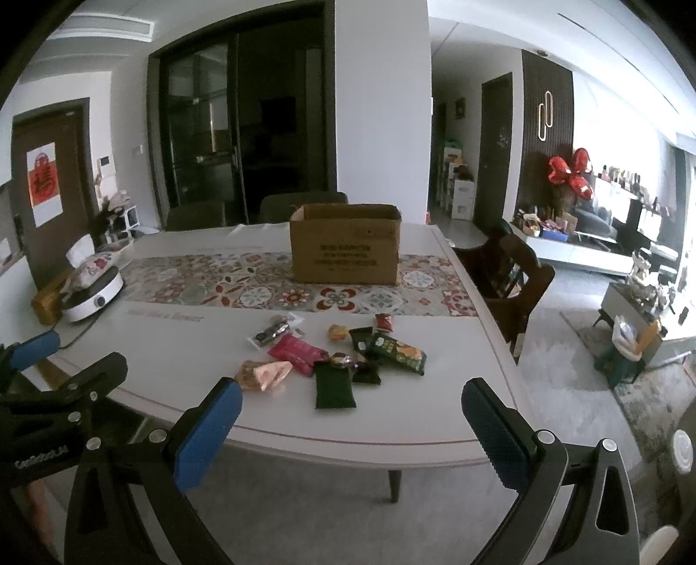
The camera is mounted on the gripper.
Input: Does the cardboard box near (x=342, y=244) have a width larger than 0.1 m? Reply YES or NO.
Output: YES
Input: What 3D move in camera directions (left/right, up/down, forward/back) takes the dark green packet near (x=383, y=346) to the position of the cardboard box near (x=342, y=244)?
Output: Left: 0.067 m; up: 0.185 m; forward: 0.151 m
